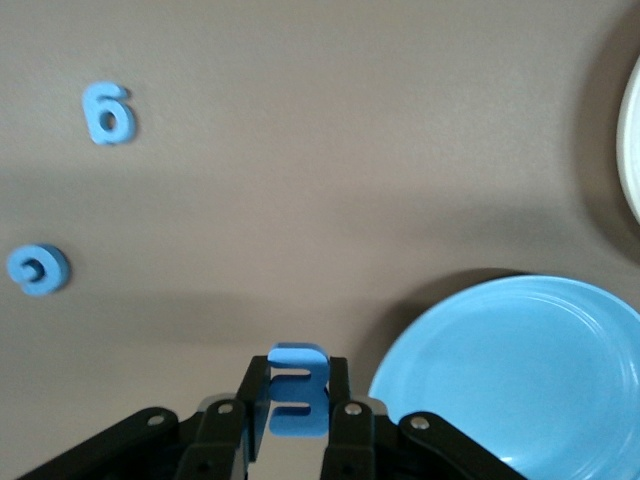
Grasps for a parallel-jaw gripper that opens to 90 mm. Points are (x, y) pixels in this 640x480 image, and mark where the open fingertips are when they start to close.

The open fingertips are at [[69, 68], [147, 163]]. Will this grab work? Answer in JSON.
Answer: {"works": true}

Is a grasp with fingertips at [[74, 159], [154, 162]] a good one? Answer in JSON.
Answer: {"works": false, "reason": "misses"}

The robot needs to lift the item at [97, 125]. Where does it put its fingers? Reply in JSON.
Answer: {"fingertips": [[72, 118], [150, 110]]}

